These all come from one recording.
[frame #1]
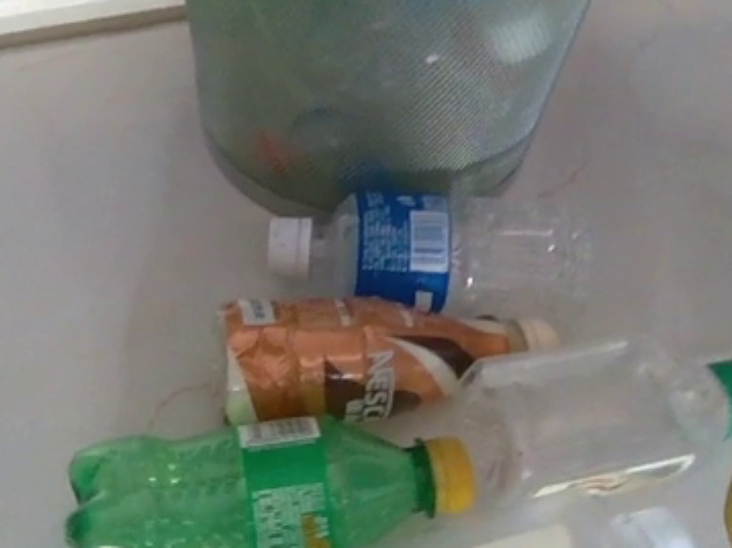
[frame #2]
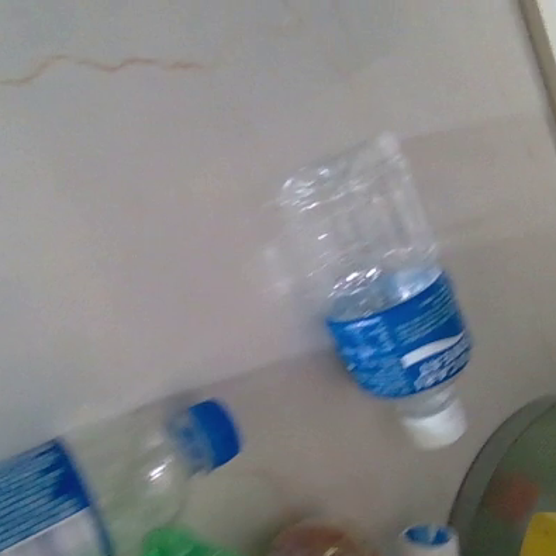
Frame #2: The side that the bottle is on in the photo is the right.
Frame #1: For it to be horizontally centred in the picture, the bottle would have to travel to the right.
